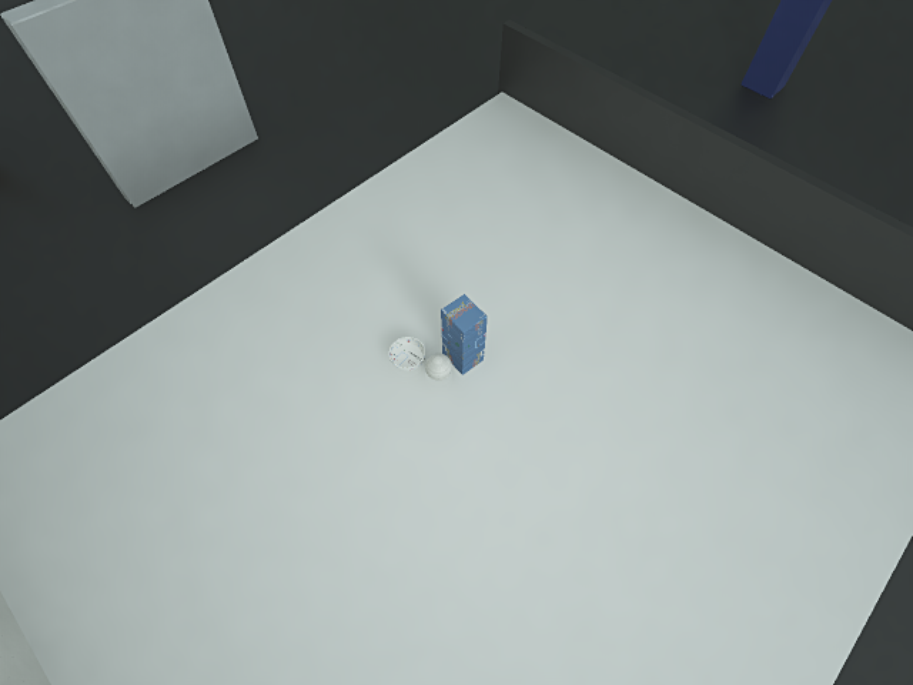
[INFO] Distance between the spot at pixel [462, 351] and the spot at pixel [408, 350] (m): 0.121
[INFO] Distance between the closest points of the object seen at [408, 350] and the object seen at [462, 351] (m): 0.028
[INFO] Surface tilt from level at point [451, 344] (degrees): 90
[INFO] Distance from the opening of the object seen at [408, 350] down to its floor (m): 0.015
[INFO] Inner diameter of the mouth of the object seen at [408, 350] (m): 0.056
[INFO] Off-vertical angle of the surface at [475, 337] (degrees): 0
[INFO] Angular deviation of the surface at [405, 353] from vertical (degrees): 89
